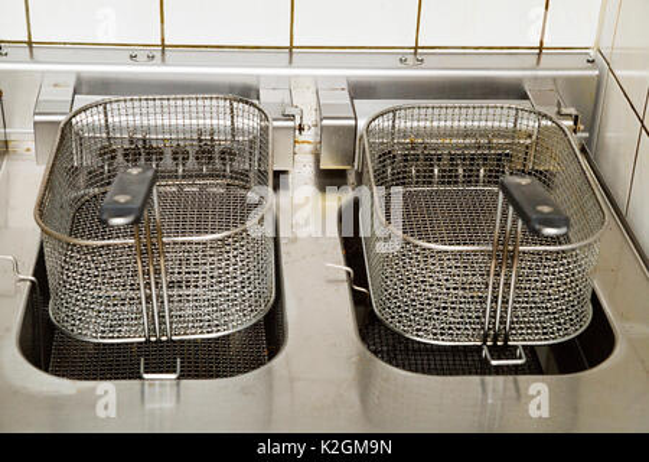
**Measure the width of the fryer basket at (173, 228) from the image. In centimetres, please. Digits only.**
25

**In the real world, how wide is the black handle grip at (534, 205)? In centimetres, please. Digits only.**
3

**the depth at the metal handle rod at (493, 266)? In centimetres, please. Digits only.**
157

